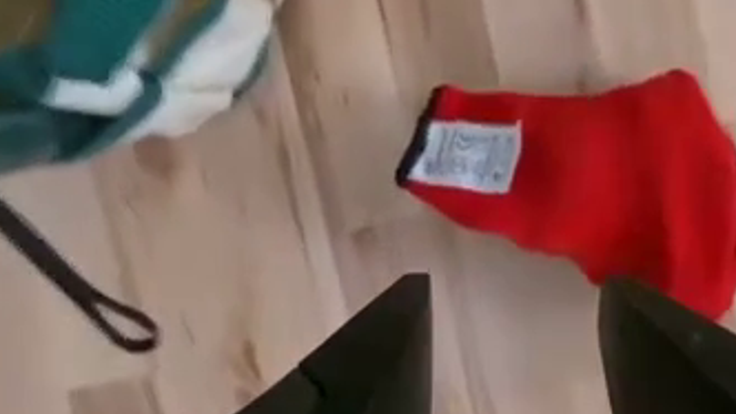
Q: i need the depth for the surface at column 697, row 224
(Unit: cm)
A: 23.7 centimeters
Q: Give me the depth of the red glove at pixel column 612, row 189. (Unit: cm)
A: 24.2 centimeters
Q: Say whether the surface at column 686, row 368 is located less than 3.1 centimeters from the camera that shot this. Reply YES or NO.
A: NO
